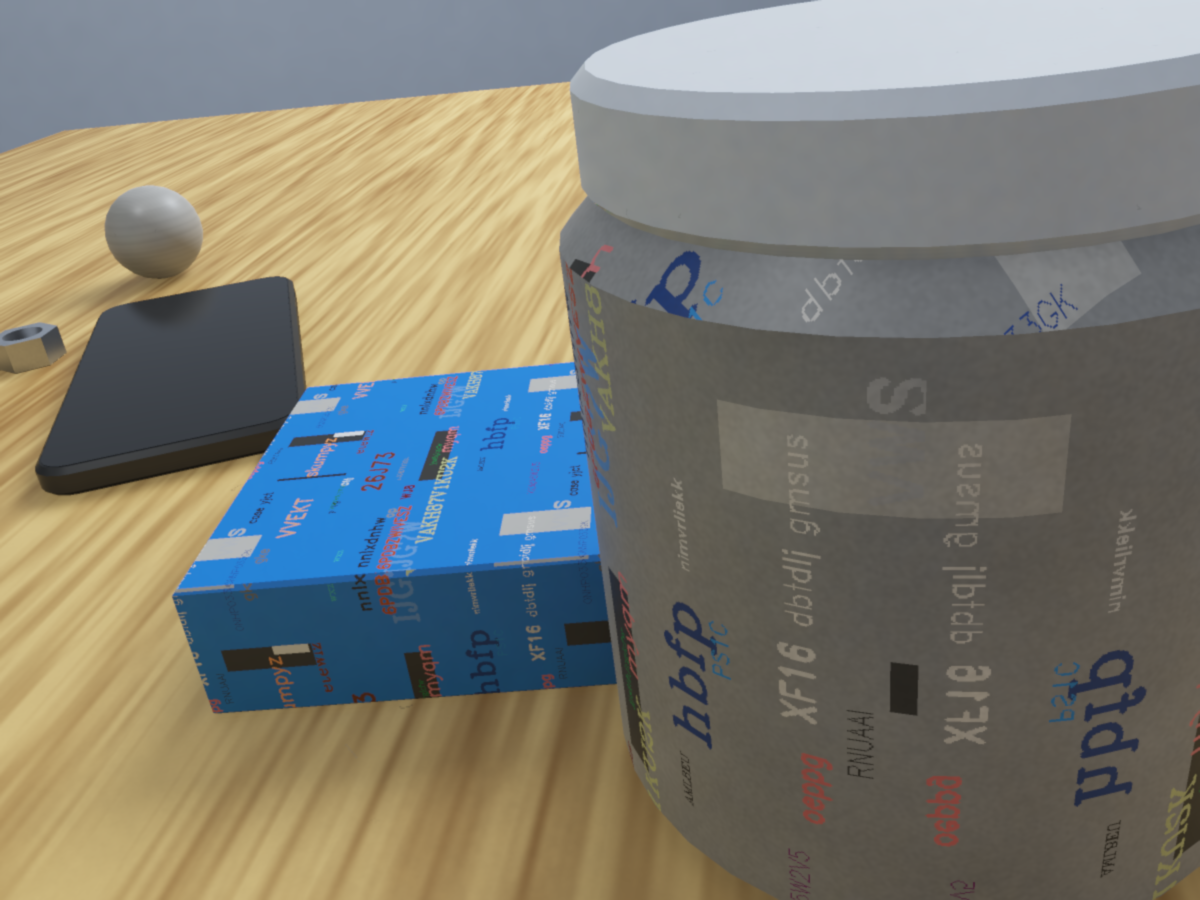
<question>How far is the ball seen at (153, 232) beyond the jar seen at (902, 438) as seen from the camera? Answer in inches. Roughly is fine. Leave out the unit.</question>
<answer>13</answer>
<question>Tell me how far into the scene the box seen at (407, 549) sits, measured from the camera. Answer in inches. Roughly is fine. Leave out the unit.</question>
<answer>7</answer>
<question>camera distance: the nut seen at (30, 347) less than pixel (831, 193)?</question>
<answer>No</answer>
<question>Tell me how far into the scene pixel (564, 659) sits, measured from the camera. Answer in inches. Roughly is fine. Leave out the unit.</question>
<answer>7</answer>
<question>What's the camera's distance to pixel (1047, 823)? Answer in inches. Roughly is fine. Leave out the unit.</question>
<answer>5</answer>
